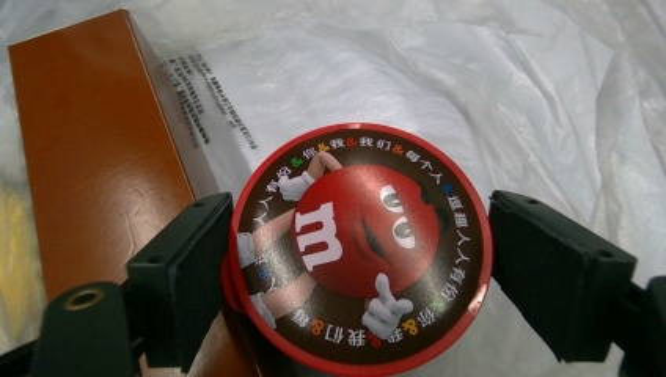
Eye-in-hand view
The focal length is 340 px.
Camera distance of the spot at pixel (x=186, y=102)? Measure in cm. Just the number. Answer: 18.9
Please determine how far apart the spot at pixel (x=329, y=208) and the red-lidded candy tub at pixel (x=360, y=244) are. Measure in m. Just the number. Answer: 0.011
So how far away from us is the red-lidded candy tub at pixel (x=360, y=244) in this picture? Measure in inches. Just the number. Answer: 3.1
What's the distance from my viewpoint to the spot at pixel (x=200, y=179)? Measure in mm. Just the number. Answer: 122
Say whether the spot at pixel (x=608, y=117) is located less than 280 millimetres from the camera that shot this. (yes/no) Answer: Yes.
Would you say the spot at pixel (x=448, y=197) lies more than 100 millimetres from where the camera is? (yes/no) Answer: No.
